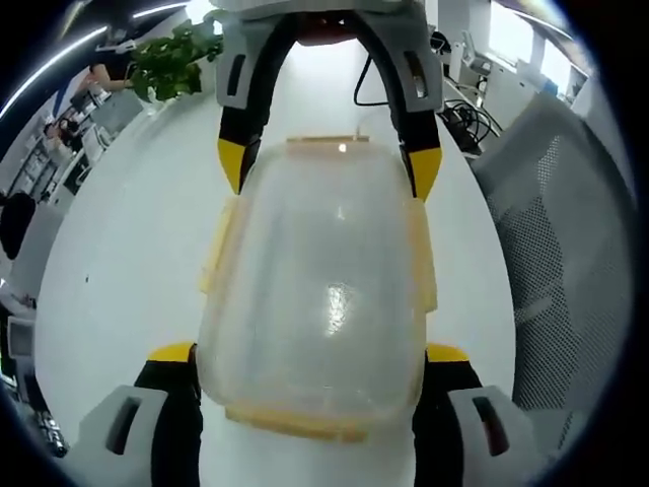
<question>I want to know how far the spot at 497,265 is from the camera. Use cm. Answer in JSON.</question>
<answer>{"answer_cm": 15.3}</answer>
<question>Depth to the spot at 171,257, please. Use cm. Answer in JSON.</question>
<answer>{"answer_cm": 21.0}</answer>
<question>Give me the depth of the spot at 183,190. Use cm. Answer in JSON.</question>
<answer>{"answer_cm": 26.2}</answer>
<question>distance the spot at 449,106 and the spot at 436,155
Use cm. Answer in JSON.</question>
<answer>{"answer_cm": 56.8}</answer>
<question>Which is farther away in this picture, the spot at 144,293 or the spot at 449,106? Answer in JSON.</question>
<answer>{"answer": "spot at 449,106"}</answer>
